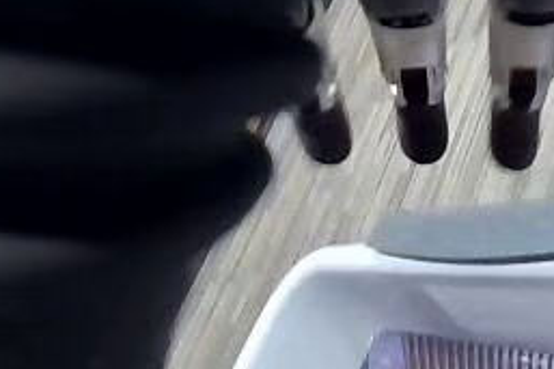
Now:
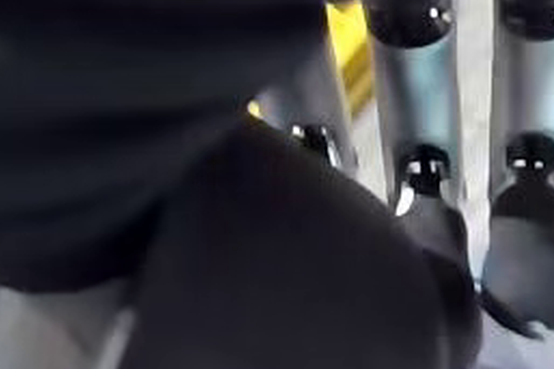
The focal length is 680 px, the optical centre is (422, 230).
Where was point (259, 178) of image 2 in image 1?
moved
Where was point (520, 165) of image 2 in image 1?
moved
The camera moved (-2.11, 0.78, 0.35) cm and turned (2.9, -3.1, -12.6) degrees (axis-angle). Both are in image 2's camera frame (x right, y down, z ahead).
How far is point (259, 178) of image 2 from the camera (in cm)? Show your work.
Same point in image 1: it moved, so can't triangulate
Estimated depth ≈ 7.3 cm
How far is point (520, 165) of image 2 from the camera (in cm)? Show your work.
Same point in image 1: it moved, so can't triangulate
Estimated depth ≈ 14.8 cm
